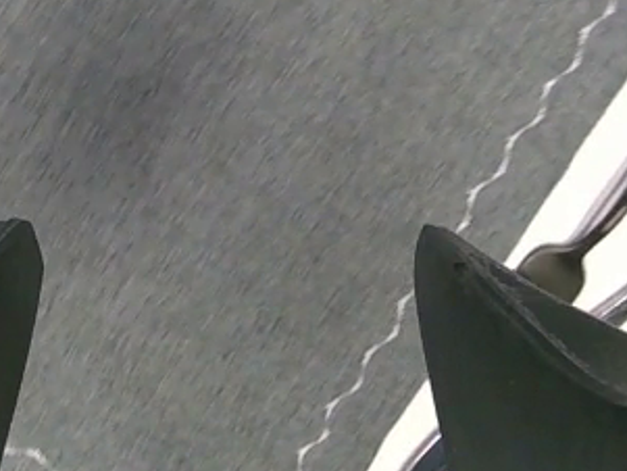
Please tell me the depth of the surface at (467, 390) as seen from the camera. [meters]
0.113 m.
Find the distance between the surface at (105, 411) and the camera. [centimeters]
27.3 cm.
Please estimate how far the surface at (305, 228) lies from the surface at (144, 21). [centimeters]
8.8 cm.
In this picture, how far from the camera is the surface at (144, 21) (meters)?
0.243 m.
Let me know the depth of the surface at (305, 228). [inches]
10.8 in.
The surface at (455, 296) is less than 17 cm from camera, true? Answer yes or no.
Yes.
